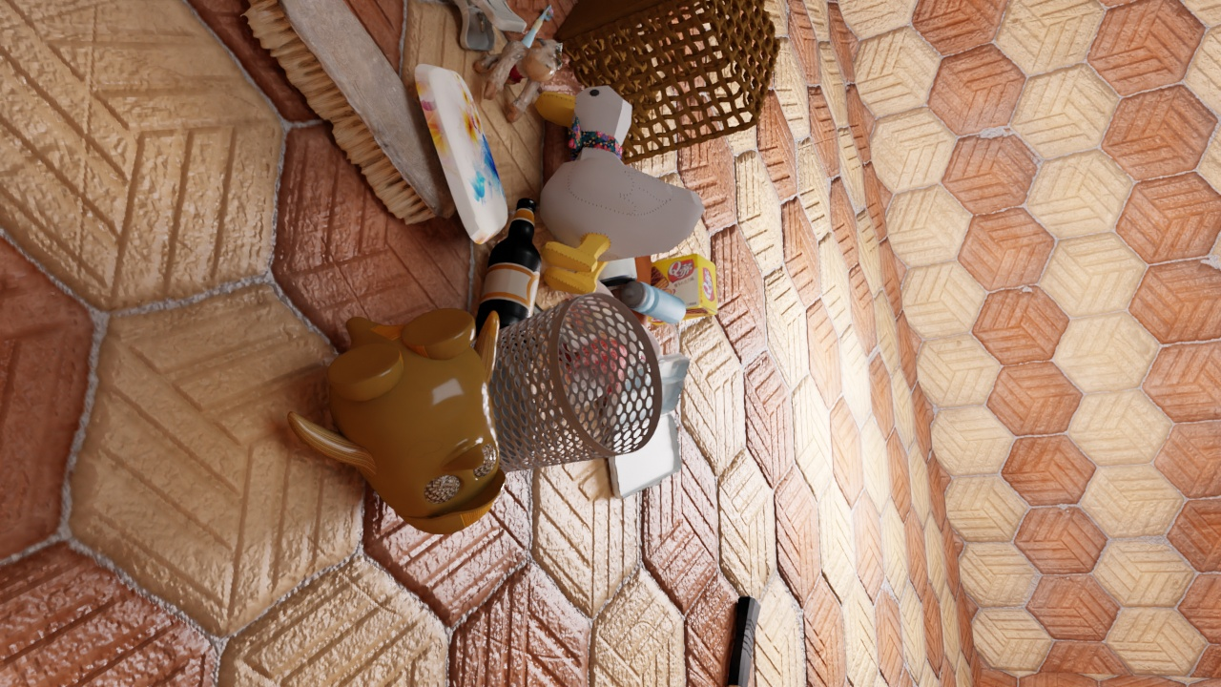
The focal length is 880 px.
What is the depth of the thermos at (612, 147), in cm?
118.1
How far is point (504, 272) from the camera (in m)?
0.961
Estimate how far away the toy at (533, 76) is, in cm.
103.9
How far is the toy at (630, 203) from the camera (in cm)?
108.4
